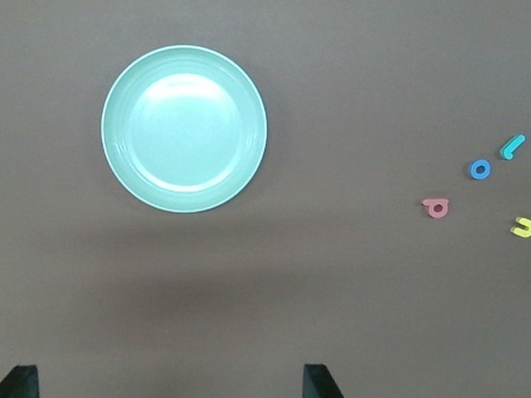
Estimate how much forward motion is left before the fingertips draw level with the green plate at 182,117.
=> 400 mm
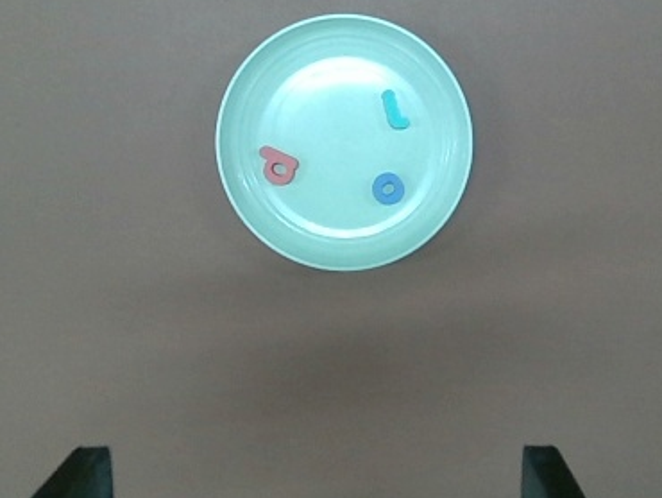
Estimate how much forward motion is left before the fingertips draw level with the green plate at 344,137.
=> 396 mm
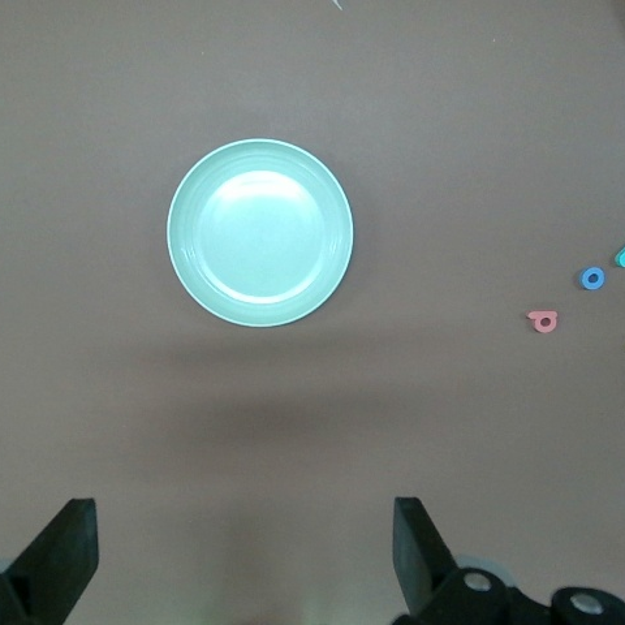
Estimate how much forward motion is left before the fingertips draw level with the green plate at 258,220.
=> 400 mm
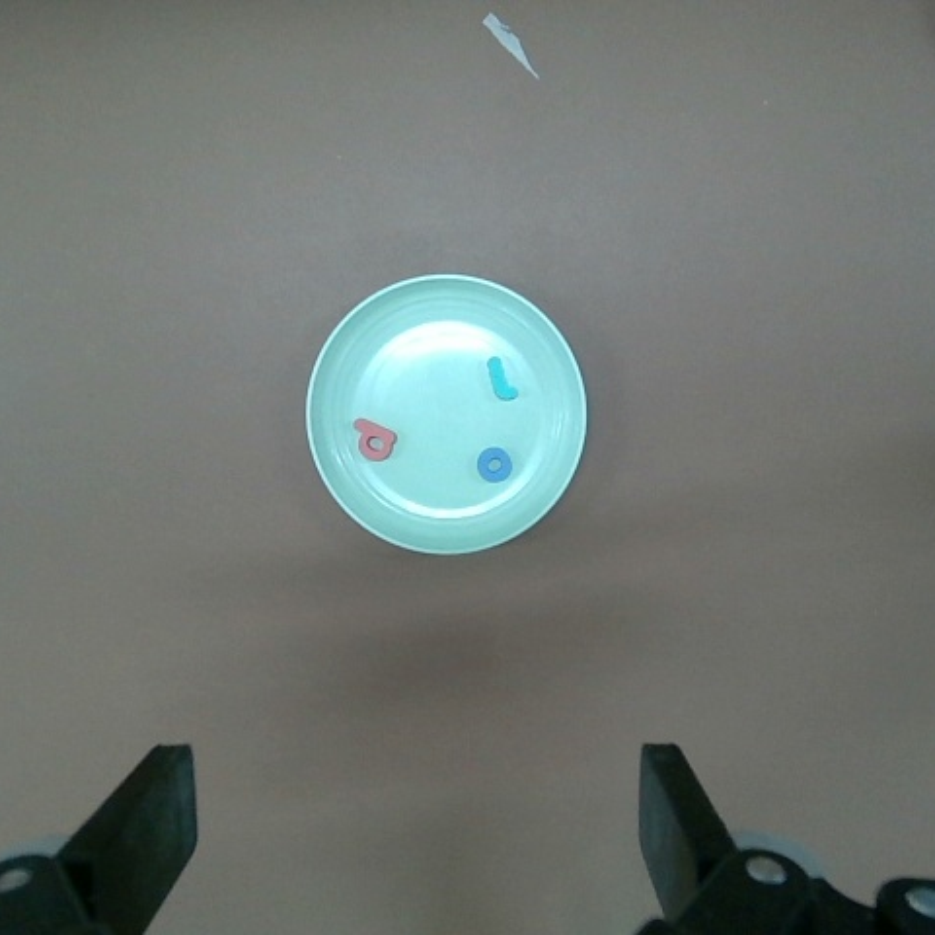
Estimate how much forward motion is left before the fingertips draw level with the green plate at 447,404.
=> 395 mm
